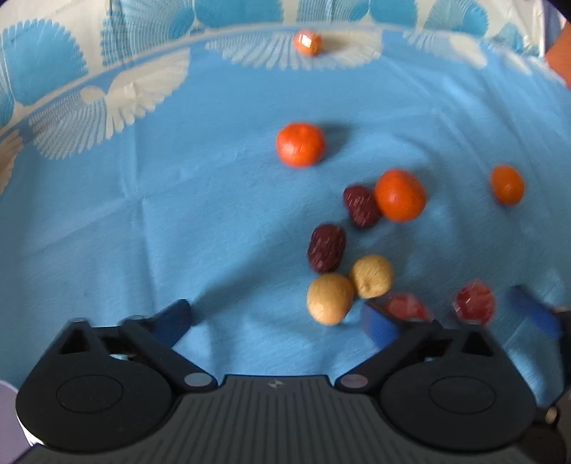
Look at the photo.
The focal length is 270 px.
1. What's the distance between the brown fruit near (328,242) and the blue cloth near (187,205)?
10 cm
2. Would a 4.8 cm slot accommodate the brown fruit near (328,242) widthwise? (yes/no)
yes
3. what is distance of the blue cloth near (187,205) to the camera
18 cm
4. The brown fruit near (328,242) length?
3 cm
